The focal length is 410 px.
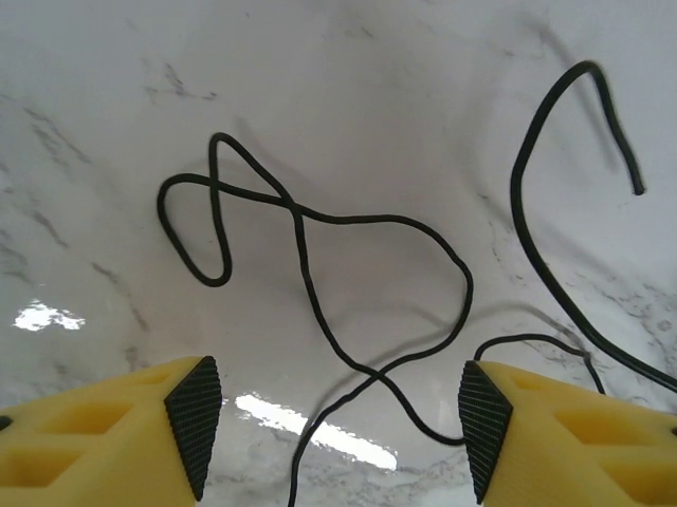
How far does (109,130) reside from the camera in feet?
0.292

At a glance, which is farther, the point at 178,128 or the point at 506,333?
the point at 506,333

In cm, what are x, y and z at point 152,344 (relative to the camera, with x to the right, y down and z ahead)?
(-4.5, 2.2, 10.0)

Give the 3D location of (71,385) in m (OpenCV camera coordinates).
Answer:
(-0.063, 0.031, 0.097)

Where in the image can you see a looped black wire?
[295, 206]

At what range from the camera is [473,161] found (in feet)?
0.364

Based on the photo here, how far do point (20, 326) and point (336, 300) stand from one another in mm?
73

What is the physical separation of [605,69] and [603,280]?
0.063 metres

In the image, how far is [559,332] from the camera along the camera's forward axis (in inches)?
5.07

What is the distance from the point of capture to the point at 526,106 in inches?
4.40

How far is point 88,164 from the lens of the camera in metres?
0.089

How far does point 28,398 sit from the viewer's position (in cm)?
9.5

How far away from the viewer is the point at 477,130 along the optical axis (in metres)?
0.110

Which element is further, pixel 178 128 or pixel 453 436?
pixel 453 436

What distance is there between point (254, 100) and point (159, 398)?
6.6 centimetres

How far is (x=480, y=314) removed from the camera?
0.395 ft
